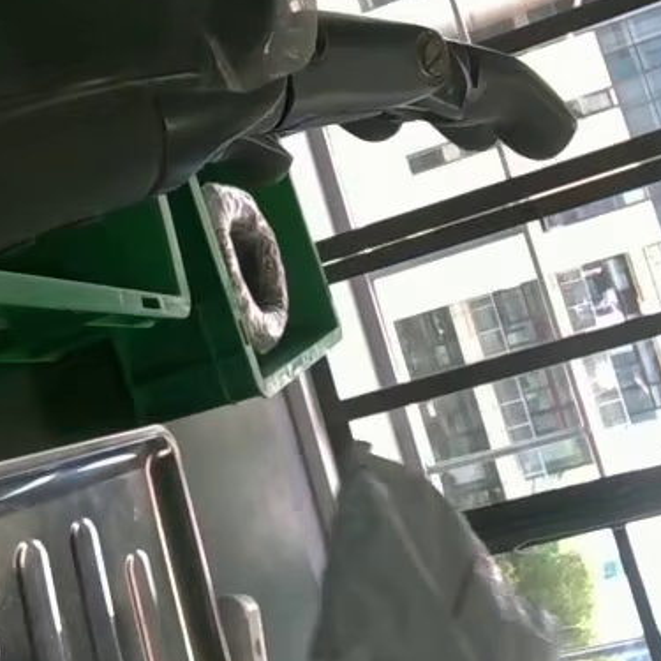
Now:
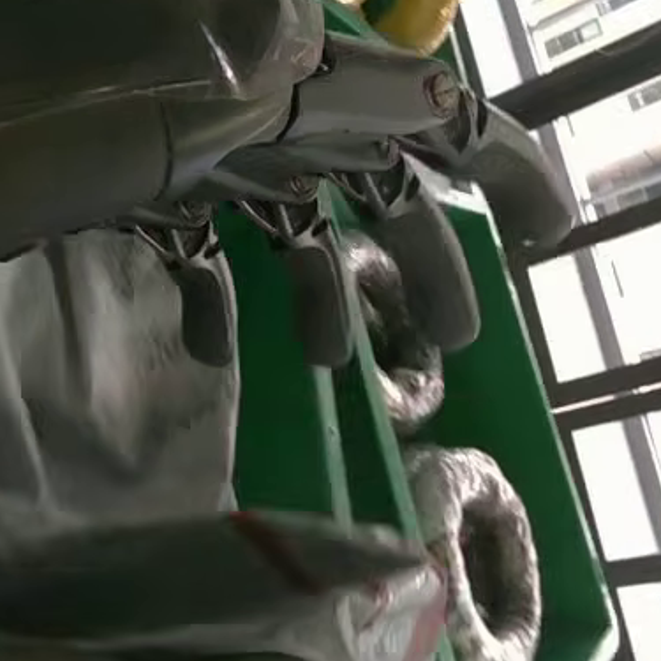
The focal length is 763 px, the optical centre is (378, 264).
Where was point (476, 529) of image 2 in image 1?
[242, 245]
